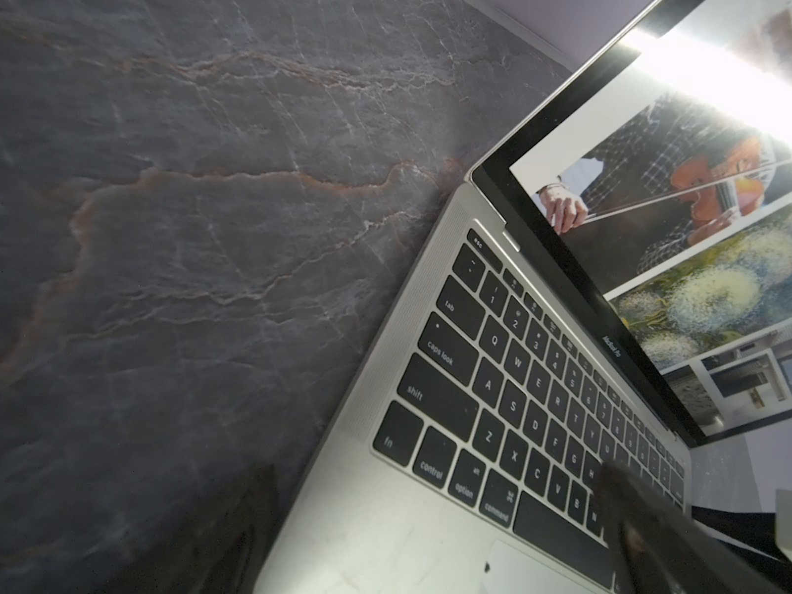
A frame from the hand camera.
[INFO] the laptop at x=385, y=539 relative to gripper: Left by 14 mm, then down by 30 mm, then forward by 2 mm.
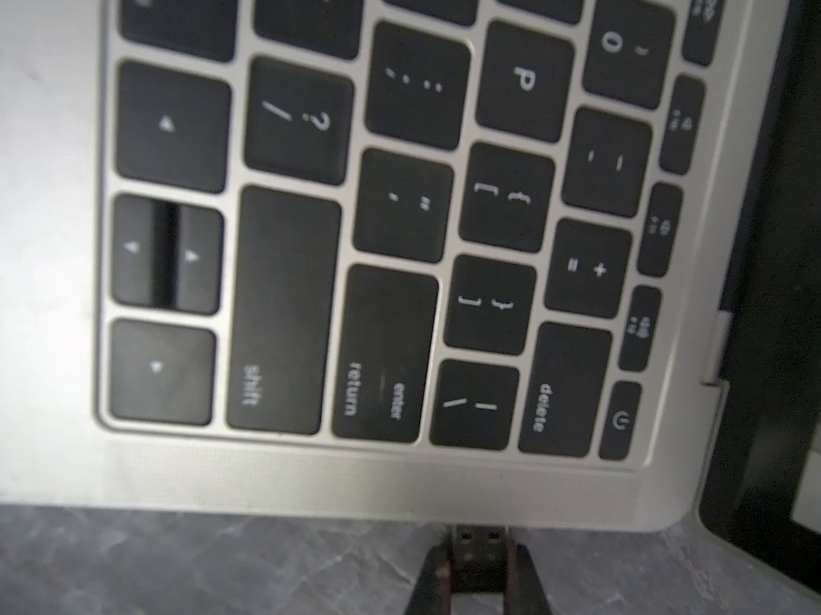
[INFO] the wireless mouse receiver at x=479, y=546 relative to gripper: Right by 2 mm, then up by 8 mm, then forward by 1 mm.
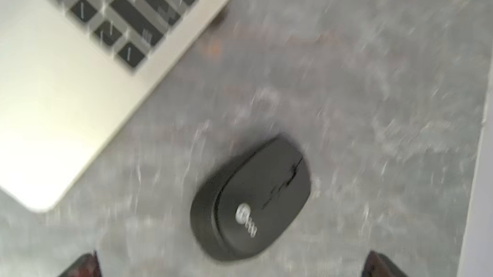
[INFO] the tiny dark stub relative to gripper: Left by 10 mm, then up by 36 mm, then forward by 172 mm.
